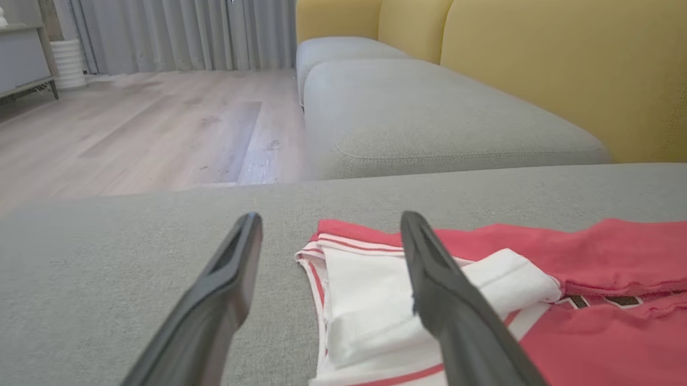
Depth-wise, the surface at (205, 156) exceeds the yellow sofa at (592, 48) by 69.9 centimetres.
